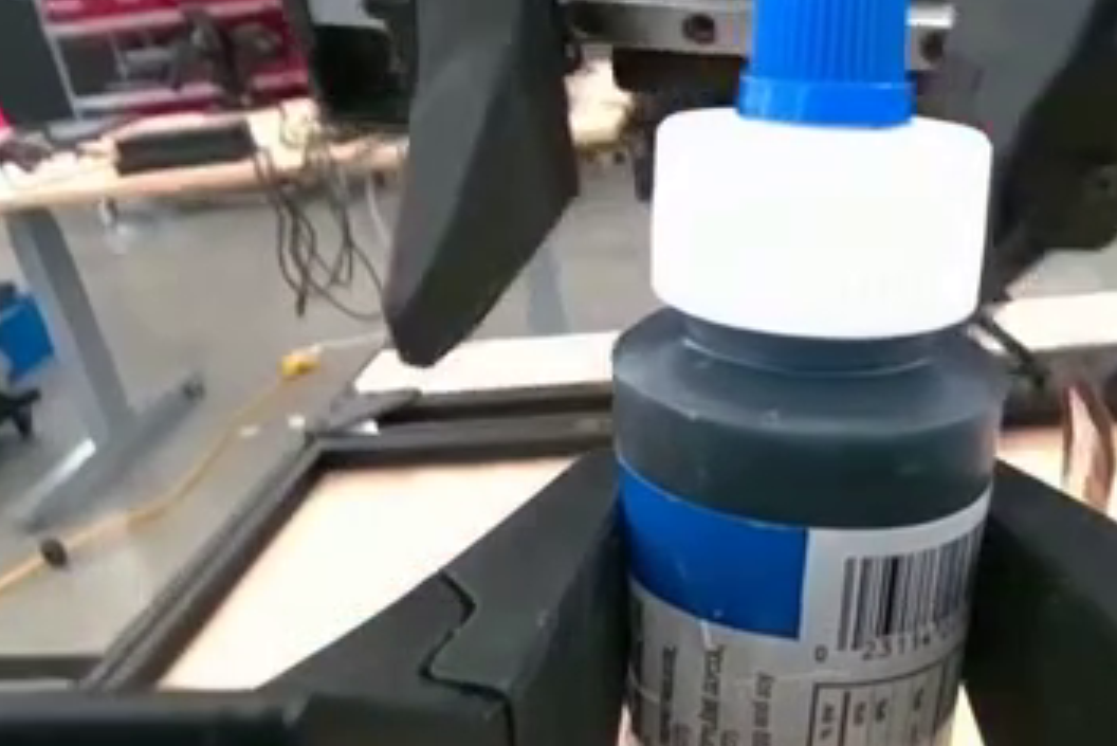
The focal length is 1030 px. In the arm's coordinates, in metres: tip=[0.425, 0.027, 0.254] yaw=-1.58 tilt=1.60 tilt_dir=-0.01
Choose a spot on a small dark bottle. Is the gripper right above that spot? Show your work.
Small dark bottle: at (804, 376)
Spot straight below the gripper: below the image
Offset right in the image: about 0.001 m
Offset up in the image: about -0.020 m, ignoring height (the point only appears above the landing spot because of the viewpoint)
Image right, in the arm's axes = (cos(yaw), sin(yaw)) = (cos(-1.58), sin(-1.58)) = (-0.009, -1.000)
Image up, in the arm's axes = (-sin(yaw), cos(yaw)) = (1.000, -0.009)
Move = offset right * image right + offset up * image up = 0.001 * (-0.009, -1.000) + (-0.020) * (1.000, -0.009) = (-0.020, -0.001) m
New position = tip + move = (0.425, 0.027) + (-0.020, -0.001) = (0.405, 0.026) m
Distance to move = sqrt((-0.020)^2 + (-0.001)^2) = 0.02002 m
Lined up (within 0.02 m)? 0.02002 >= 0.02, so no
